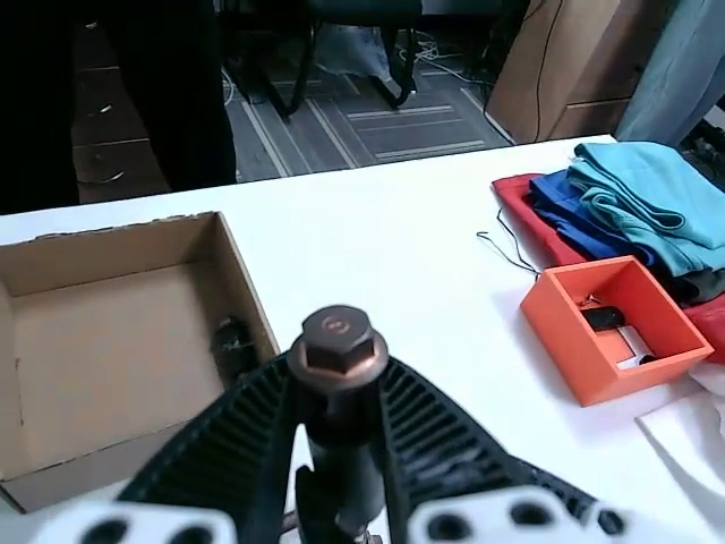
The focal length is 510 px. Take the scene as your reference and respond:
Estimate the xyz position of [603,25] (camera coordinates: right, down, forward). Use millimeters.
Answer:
(688, -702, 1469)

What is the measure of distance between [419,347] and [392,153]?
4.158ft

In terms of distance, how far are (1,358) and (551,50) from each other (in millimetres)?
1739

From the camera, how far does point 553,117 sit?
168.4 cm

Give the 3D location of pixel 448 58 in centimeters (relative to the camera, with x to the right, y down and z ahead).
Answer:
(34.5, -85.9, 207.6)

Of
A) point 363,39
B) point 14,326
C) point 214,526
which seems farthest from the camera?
point 363,39

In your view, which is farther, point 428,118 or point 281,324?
point 428,118

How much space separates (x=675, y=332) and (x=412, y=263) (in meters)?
0.219

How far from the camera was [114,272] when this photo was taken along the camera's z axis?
373 mm

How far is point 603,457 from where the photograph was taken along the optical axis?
367mm

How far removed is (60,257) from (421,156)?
137.2 centimetres

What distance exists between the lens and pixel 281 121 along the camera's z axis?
5.159 ft

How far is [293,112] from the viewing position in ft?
5.190

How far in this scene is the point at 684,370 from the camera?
40.9 centimetres

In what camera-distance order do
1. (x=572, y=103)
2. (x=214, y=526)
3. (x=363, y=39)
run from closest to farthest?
(x=214, y=526), (x=572, y=103), (x=363, y=39)

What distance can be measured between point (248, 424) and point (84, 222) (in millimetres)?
372

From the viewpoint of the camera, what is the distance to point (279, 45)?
1.820 metres

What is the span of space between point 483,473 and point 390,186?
0.440m

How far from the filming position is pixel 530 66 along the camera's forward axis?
5.642 feet

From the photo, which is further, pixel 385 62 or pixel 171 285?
pixel 385 62

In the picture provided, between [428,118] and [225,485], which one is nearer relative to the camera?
[225,485]

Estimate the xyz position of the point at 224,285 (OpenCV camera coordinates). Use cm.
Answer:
(-10.6, 1.1, 39.1)

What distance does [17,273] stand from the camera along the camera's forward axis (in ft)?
1.106
